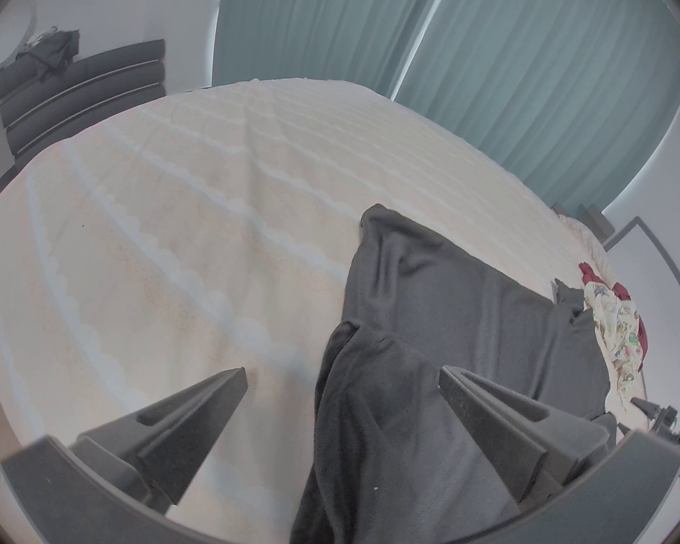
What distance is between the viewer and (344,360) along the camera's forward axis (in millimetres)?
123

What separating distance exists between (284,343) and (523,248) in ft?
1.55

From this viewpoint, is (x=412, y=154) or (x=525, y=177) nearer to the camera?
(x=412, y=154)

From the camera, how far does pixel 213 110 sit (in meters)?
0.29

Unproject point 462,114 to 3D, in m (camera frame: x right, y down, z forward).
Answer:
(0.763, -0.978, 1.012)

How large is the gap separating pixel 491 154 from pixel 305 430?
1.67 meters

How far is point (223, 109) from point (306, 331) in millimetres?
422

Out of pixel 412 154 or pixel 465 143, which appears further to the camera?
pixel 465 143

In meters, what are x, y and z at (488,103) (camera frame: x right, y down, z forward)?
(0.897, -1.018, 0.895)

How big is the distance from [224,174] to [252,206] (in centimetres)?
6.3

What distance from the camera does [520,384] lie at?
14.9 cm

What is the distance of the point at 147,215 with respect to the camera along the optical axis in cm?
14.2

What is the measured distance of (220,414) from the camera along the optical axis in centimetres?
7.1

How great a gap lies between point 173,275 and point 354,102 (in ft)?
2.39

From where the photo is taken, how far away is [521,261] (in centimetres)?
30.8

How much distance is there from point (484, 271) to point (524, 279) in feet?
0.43

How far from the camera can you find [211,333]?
0.12 m

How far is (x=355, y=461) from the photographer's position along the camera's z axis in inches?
3.44

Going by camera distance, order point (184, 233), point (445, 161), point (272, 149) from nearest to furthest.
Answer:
point (184, 233) → point (272, 149) → point (445, 161)

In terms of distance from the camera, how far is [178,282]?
124mm

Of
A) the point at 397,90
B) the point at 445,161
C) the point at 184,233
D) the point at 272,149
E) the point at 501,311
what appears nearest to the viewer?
the point at 184,233

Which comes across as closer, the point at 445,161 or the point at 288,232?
the point at 288,232

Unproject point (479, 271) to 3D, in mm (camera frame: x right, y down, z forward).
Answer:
(169, 0, 230)
